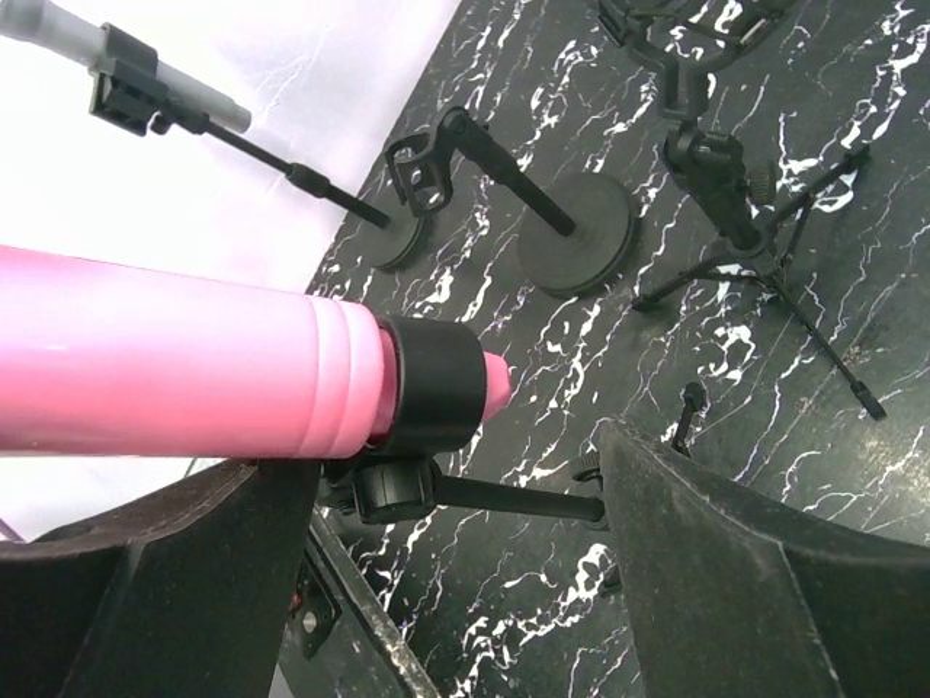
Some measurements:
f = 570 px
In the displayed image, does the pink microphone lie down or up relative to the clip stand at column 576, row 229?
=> Down
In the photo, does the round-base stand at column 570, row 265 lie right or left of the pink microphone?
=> Right
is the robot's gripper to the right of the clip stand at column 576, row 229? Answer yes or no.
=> No
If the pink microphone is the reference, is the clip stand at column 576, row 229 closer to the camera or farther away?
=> Farther
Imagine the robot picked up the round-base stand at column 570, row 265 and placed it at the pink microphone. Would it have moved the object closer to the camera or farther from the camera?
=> Closer
